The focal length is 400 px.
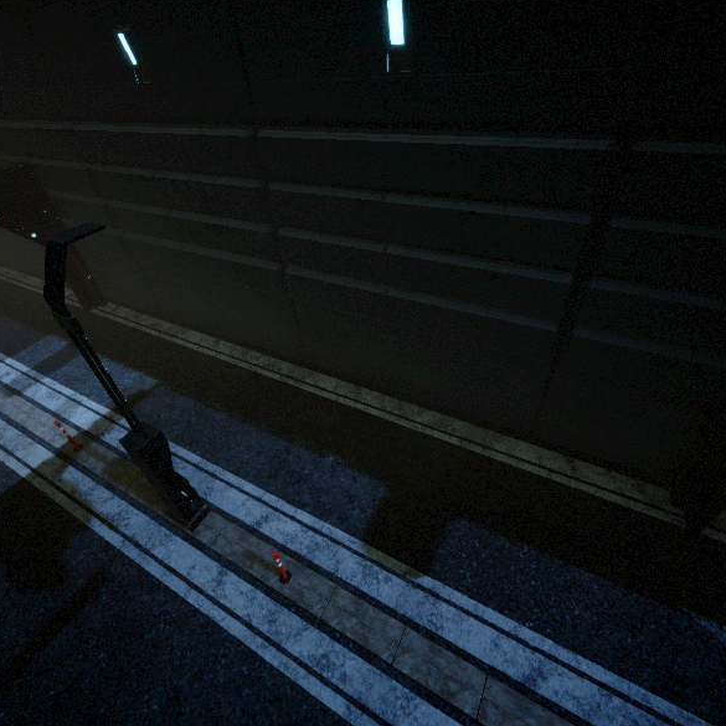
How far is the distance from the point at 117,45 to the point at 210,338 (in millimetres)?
7366

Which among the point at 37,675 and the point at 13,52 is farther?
the point at 13,52

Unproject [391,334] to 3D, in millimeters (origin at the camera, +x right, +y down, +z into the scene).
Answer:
(634, -658, 8928)

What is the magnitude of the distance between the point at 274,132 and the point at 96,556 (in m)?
8.54

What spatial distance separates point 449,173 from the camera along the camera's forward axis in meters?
5.99

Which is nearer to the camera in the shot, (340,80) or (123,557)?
(340,80)

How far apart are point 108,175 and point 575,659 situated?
13810 mm

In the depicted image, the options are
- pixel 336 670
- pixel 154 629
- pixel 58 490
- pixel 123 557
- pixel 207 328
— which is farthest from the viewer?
pixel 207 328

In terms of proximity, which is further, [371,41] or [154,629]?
[154,629]

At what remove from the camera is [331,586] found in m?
6.84

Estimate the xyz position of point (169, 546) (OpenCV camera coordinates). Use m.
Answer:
(-3.66, 3.45, 7.51)

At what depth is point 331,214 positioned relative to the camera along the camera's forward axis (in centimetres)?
743

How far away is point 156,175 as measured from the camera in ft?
29.7

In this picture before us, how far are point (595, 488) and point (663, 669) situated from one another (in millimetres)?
2810

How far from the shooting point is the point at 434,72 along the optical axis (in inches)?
214

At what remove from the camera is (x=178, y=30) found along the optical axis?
6.80 meters

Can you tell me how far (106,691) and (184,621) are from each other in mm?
1255

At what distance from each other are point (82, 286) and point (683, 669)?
58.5 ft

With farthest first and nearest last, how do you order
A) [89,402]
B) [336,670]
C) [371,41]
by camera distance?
[89,402]
[336,670]
[371,41]

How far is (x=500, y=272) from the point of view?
6598 mm

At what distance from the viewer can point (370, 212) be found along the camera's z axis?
704 cm

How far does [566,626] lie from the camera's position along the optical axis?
6.28m

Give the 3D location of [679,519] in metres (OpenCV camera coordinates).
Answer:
(5.66, 2.78, 7.39)
